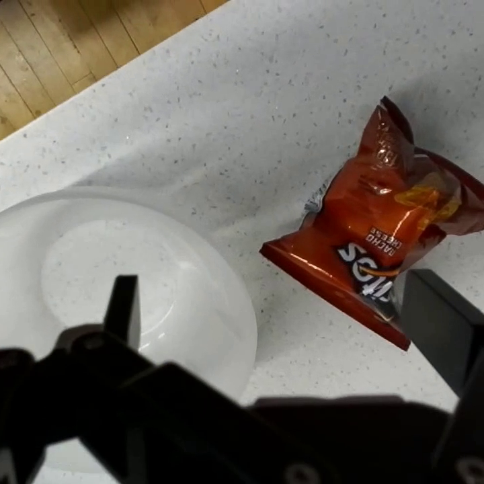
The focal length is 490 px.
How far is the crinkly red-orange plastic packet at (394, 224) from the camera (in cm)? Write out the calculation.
Real size ≈ 12.1 cm
Opposite edges: (330, 303), (447, 160)
Size in pixels = sqrt((447 - 330)^2 + (303 - 160)^2) = 185 px
Distance = focal length * real size / size in pixels = 490 * 12.1 / 185 = 32.0 cm
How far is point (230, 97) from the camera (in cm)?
33.4
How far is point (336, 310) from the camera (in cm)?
39.9
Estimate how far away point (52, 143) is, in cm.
34.2
